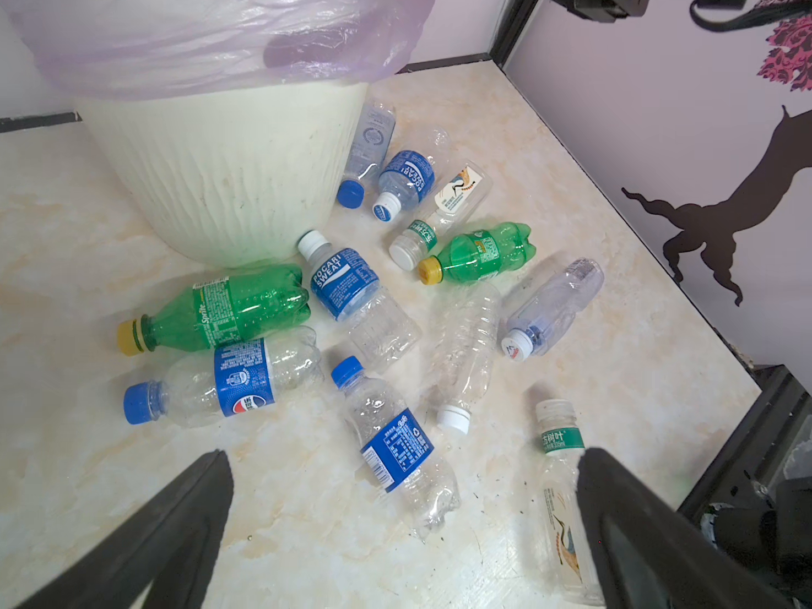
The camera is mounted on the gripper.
### If the robot was trying to centre the large green bottle at (224, 311), did its aim overshoot to the right?
A: yes
B: no
A

### From the camera's view, would pushing the blue cap at (348, 366) on its left side make it slide toward the large green bottle at (224, 311)?
A: no
B: yes
A

